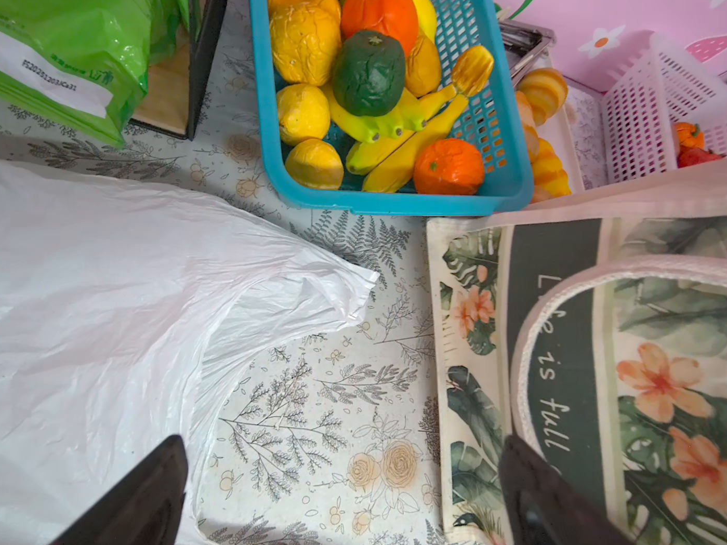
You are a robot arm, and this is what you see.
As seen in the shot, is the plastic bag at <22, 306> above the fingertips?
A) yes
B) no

A

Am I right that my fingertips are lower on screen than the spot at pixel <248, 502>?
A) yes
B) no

B

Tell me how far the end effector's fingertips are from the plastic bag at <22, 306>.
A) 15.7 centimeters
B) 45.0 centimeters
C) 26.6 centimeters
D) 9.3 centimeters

C

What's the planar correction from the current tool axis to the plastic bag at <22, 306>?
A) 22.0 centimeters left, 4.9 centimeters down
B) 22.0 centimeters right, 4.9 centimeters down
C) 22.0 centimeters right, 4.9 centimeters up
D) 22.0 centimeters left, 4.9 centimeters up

A

